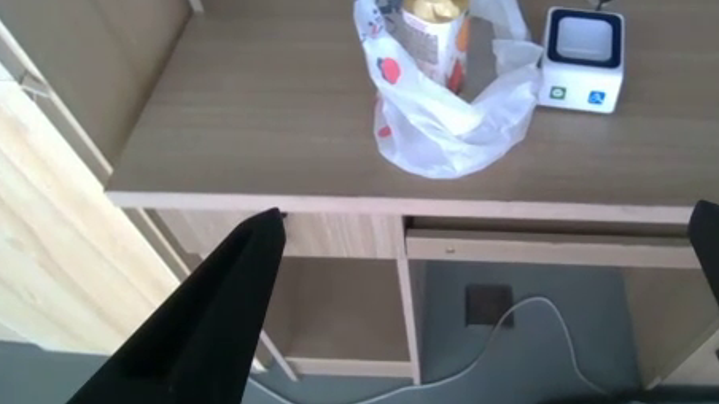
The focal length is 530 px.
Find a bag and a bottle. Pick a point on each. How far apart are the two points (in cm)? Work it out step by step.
Bag: pixel (444, 137), depth ≈ 51.5 cm
Bottle: pixel (438, 2), depth ≈ 51.6 cm
Difference in the image plane ≈ 13.4 cm
Depth difference = 51.6 - 51.5 = 0.1 cm
Total distance = √(difference in the image plane² + depth difference²) = √(13.4² + 0.1²) = 13.4 cm
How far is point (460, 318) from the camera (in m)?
1.254
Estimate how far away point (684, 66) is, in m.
0.682
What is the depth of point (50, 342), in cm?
109.9
